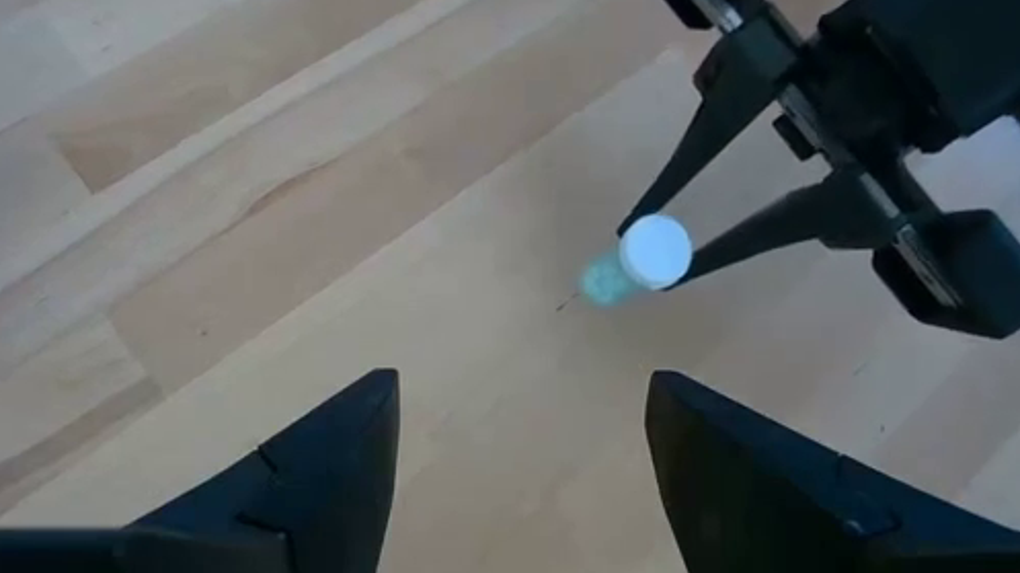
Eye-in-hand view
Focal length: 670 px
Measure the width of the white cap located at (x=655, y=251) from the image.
1.1 inches
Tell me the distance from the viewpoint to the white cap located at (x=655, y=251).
9.9 inches
